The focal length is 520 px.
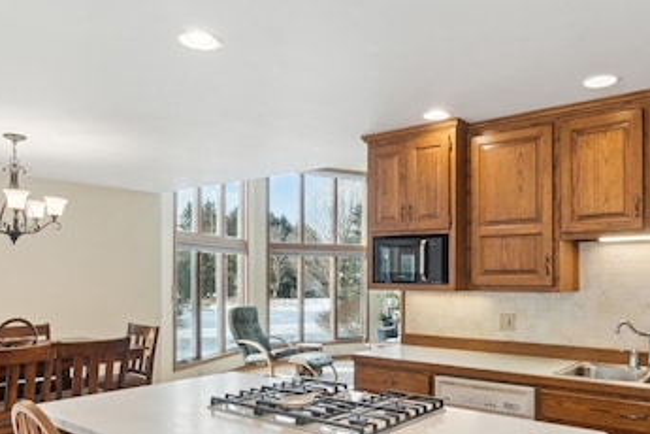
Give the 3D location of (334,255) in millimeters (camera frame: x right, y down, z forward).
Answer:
(198, 693, 8910)

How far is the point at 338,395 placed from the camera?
1.99 metres

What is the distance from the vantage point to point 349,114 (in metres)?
3.33

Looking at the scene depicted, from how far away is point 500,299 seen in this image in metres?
3.38

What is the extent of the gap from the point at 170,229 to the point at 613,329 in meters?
5.47

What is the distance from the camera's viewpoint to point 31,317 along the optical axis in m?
5.62

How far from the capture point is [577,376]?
2.66 metres

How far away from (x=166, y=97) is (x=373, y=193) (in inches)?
56.3

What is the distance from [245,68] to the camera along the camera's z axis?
2711mm

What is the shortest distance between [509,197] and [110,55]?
2.25 m

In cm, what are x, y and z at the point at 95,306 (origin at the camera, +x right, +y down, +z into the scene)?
(-256, 105, 613)

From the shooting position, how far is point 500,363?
2939 mm

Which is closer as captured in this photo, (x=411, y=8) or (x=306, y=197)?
(x=411, y=8)

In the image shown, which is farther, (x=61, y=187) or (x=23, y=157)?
(x=61, y=187)

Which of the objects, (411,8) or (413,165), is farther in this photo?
(413,165)

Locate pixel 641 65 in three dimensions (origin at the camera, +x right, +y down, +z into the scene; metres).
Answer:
(1.49, -0.70, 2.40)

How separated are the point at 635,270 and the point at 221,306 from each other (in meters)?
5.96

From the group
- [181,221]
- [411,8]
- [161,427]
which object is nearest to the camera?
[161,427]

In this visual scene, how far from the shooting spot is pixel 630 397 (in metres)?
2.24

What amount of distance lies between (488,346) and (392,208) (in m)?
1.14

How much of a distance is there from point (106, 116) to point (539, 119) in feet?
8.88

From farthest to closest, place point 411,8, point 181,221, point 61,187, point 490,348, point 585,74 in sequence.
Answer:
point 181,221 → point 61,187 → point 490,348 → point 585,74 → point 411,8

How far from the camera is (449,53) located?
2413 millimetres
